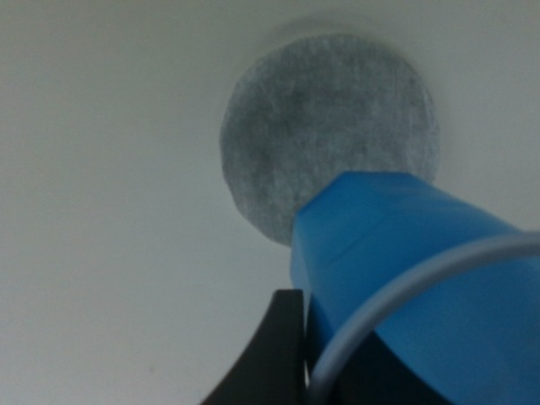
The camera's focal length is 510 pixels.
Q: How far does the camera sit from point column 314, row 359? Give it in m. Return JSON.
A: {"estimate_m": 0.095}
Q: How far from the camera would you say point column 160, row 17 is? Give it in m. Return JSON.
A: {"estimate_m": 0.191}
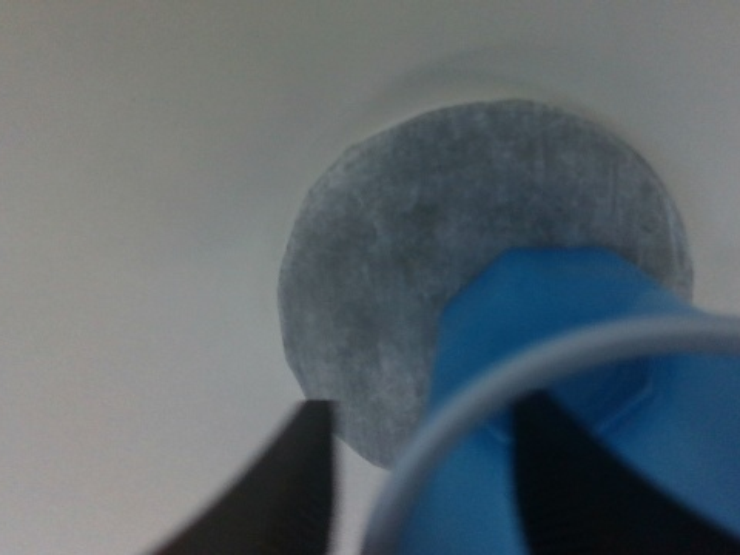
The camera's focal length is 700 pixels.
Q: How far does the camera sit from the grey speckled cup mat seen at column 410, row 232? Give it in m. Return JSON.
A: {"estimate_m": 0.142}
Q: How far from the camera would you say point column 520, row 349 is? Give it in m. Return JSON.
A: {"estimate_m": 0.148}
